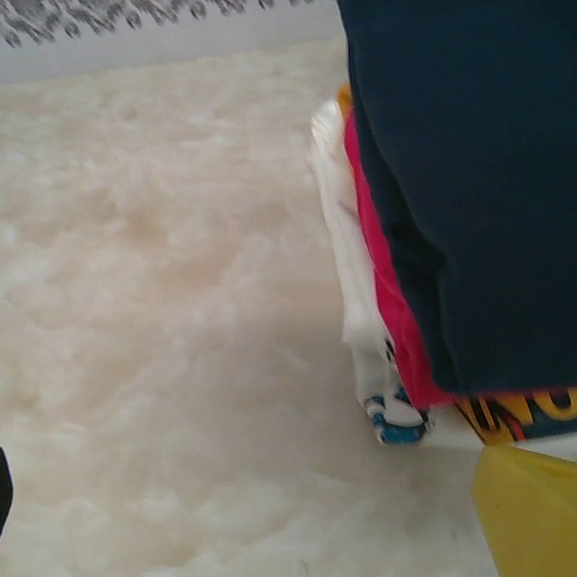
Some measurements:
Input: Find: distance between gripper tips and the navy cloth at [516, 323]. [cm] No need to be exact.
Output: 9 centimetres
